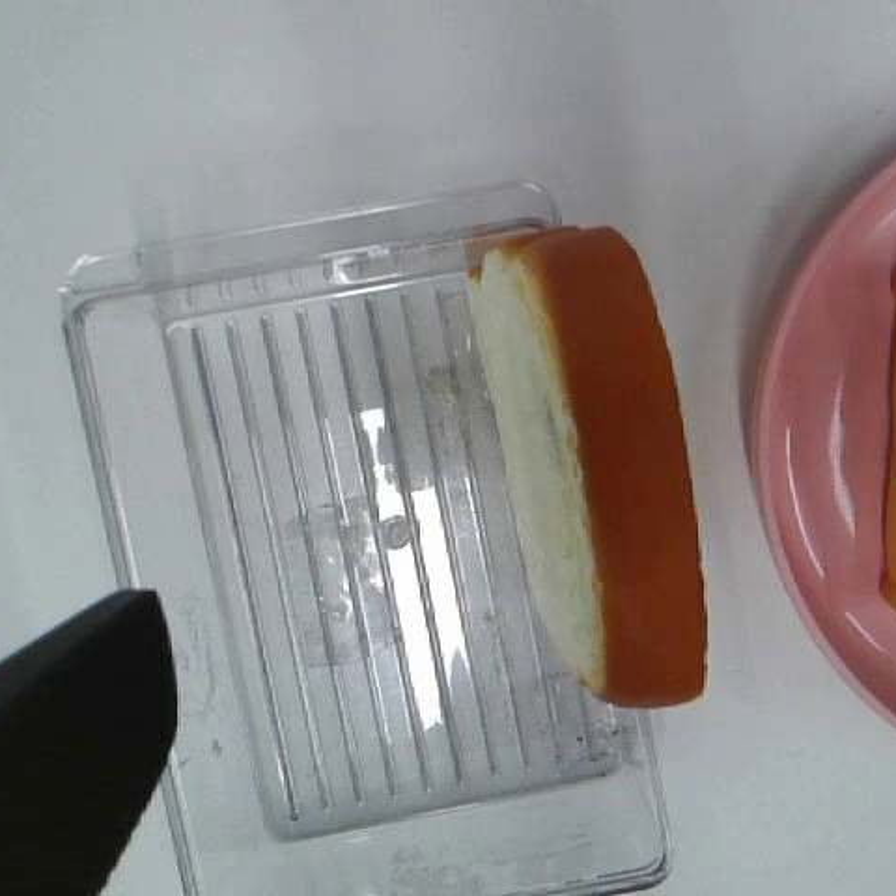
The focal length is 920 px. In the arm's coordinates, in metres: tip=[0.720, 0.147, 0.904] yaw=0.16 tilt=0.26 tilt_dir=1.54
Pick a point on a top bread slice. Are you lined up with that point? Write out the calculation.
Top bread slice: at (585, 467)
Where the gripper would land: (509, 462)
Gap right in the image ≈ 0.010 m
Gap up in the image ≈ 0.018 m
Image right, in the arm's axes = (cos(yaw), sin(yaw)) = (cos(0.16), sin(0.16)) = (0.987, 0.159)
Image up, in the arm's axes = (-sin(yaw), cos(yaw)) = (-0.159, 0.987)
Move = gap right · image right + gap up · image up = 0.010 · (0.987, 0.159) + 0.018 · (-0.159, 0.987) = (0.007, 0.019) m
New position = tip + move = (0.720, 0.147) + (0.007, 0.019) = (0.727, 0.166) m
Distance to move = √(0.007² + 0.019²) = 0.02025 m
Lined up (within 0.02 m)? 0.02025 ≥ 0.02, so no
